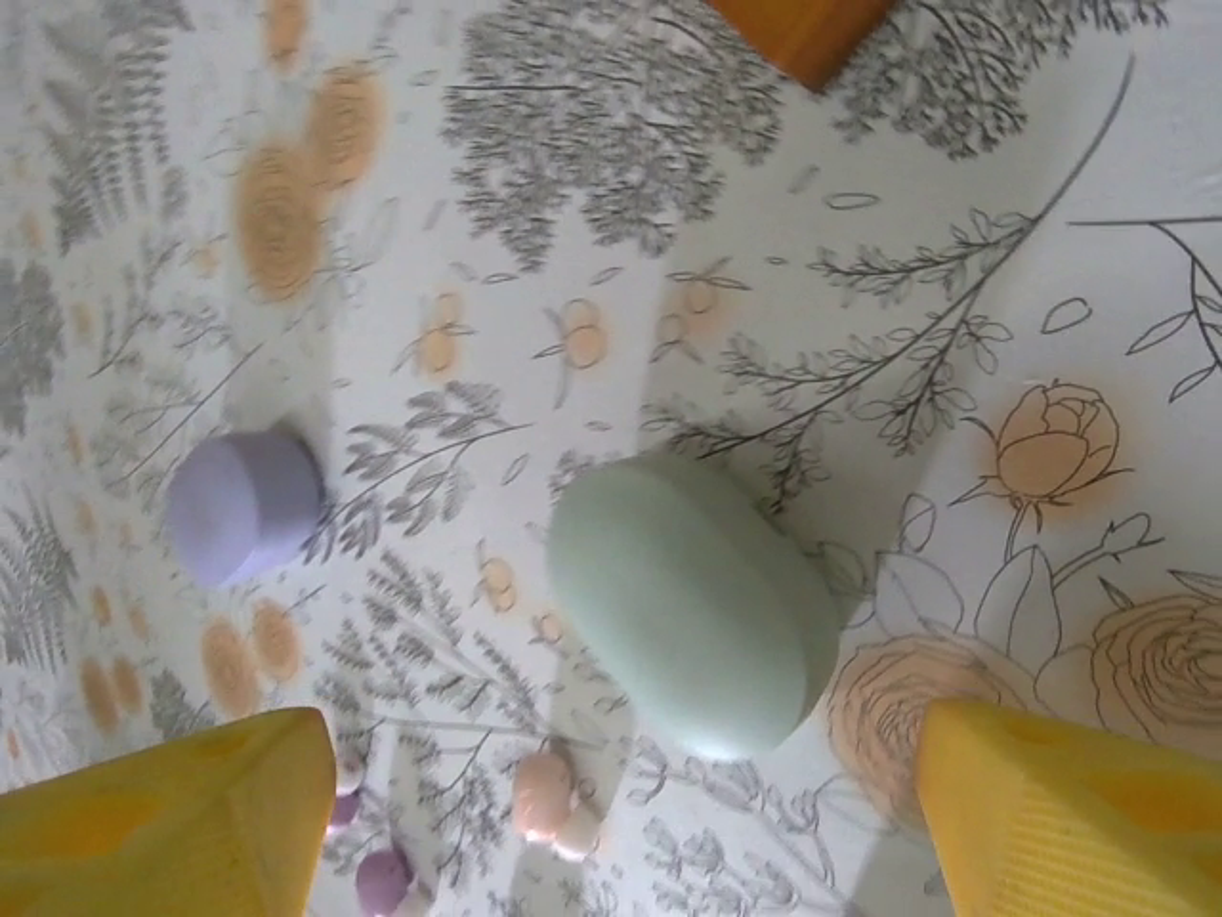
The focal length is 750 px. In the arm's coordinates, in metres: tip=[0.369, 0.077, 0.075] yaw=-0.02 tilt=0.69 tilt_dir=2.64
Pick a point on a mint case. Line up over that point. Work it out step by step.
Mint case: pixel (692, 602)
Going straight down, the gripper lands at: (757, 646)
Gap right in the image ≈ -0.011 m
Gap up in the image ≈ 0.006 m
Image right, in the arm's axes = (cos(yaw), sin(yaw)) = (cos(-0.02), sin(-0.02)) = (1.000, -0.020)
Image up, in the arm's axes = (-sin(yaw), cos(yaw)) = (0.020, 1.000)
Move = gap right × image right + gap up × image up = -0.011 × (1.000, -0.020) + 0.006 × (0.020, 1.000) = (-0.011, 0.006) m
New position = tip + move = (0.369, 0.077) + (-0.011, 0.006) = (0.358, 0.083) m
Length of the move = √((-0.011)² + 0.006²) = 0.013 m
Lined up before moving (within 0.02 m)? 0.013 < 0.02, so yes
